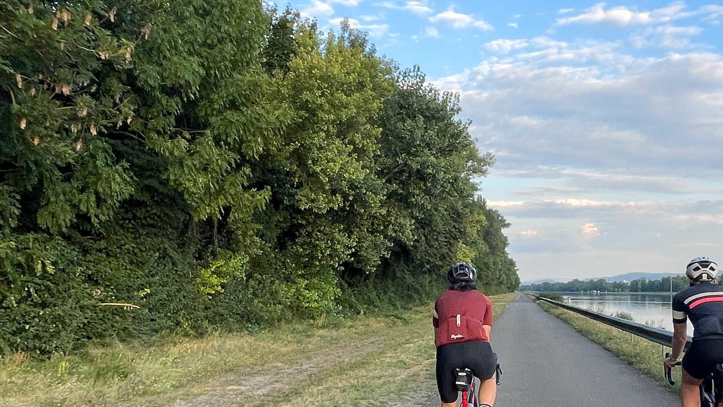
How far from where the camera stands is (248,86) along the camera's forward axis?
1706 centimetres

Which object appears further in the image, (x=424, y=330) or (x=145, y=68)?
(x=424, y=330)

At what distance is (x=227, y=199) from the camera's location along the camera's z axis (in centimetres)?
1687

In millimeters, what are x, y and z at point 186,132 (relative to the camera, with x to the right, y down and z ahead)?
(-3410, -1318, 16377)

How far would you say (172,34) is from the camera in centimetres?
1434

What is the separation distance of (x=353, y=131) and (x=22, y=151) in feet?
43.5

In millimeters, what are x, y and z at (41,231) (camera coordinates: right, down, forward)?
(-5543, 585, 14471)

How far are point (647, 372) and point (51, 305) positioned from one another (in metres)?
11.0

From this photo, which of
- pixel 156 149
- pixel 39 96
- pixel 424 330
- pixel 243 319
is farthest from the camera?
pixel 424 330

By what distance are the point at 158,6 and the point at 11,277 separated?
5218mm

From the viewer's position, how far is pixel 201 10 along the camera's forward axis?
16.3 metres

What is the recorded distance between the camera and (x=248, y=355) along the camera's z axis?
52.8 feet

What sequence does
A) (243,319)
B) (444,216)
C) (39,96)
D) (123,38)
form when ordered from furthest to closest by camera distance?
(444,216) → (243,319) → (123,38) → (39,96)

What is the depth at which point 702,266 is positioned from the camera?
6.05 metres

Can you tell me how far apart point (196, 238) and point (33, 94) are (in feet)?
30.9

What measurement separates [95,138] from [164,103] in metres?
1.84

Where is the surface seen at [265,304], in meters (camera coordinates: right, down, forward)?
(-2.67, 3.00, 22.63)

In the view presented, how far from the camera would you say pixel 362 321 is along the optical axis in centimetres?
3028

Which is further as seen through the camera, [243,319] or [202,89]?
[243,319]

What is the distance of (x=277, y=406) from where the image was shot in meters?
10.4

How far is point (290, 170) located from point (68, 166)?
996cm

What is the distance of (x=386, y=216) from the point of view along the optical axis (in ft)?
90.1

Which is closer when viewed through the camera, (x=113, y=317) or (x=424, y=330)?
(x=113, y=317)
